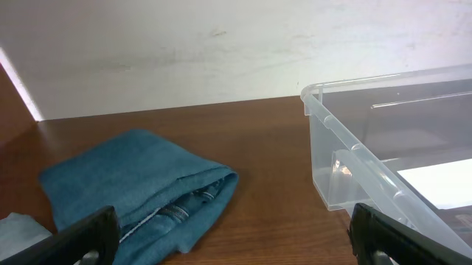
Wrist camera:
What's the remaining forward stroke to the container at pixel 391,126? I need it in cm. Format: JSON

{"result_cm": 23.9}

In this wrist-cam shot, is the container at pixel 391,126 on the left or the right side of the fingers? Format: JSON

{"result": "right"}

